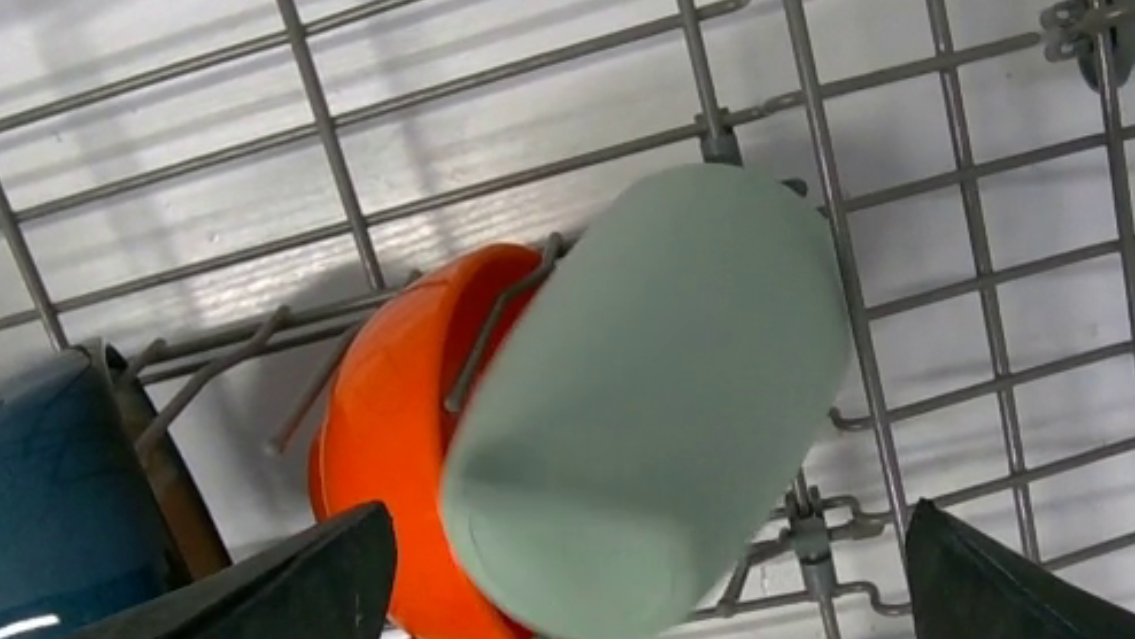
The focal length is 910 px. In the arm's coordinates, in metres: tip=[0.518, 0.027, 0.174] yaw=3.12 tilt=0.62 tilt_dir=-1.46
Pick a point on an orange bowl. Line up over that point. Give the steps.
Orange bowl: pixel (387, 430)
Going straight down, the gripper lands at: (645, 525)
Error right in the image ≈ -0.059 m
Error up in the image ≈ 0.005 m
Image right, in the arm's axes = (cos(yaw), sin(yaw)) = (cos(3.12), sin(3.12)) = (-1.000, 0.022)
Image up, in the arm's axes = (-sin(yaw), cos(yaw)) = (-0.022, -1.000)
Move = error right * image right + error up * image up = -0.059 * (-1.000, 0.022) + 0.005 * (-0.022, -1.000) = (0.059, -0.006) m
Goal = tip + move = (0.518, 0.027) + (0.059, -0.006) = (0.577, 0.021) m
Distance to move = sqrt(0.059^2 + (-0.006)^2) = 0.059 m
Lined up already (within 0.02 m)? 0.059 >= 0.02, so no
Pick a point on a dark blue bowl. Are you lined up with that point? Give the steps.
Dark blue bowl: pixel (44, 525)
Going straight down, the gripper lands at: (645, 525)
Error right in the image ≈ -0.126 m
Error up in the image ≈ -0.012 m
Image right, in the arm's axes = (cos(yaw), sin(yaw)) = (cos(3.12), sin(3.12)) = (-1.000, 0.022)
Image up, in the arm's axes = (-sin(yaw), cos(yaw)) = (-0.022, -1.000)
Move = error right * image right + error up * image up = -0.126 * (-1.000, 0.022) + (-0.012) * (-0.022, -1.000) = (0.126, 0.009) m
Goal = tip + move = (0.518, 0.027) + (0.126, 0.009) = (0.644, 0.036) m
Distance to move = sqrt(0.126^2 + 0.009^2) = 0.126 m
Lined up (within 0.02 m)? 0.126 >= 0.02, so no
